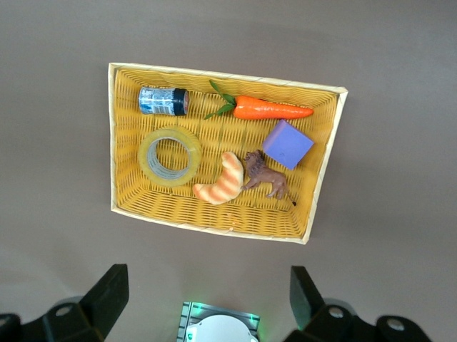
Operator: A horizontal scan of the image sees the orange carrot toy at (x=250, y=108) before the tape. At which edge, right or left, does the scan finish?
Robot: left
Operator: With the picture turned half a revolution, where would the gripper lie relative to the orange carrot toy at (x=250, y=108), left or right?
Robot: right
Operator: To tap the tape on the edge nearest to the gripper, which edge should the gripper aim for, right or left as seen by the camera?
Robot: right
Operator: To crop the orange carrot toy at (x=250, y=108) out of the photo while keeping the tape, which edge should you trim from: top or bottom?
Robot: top
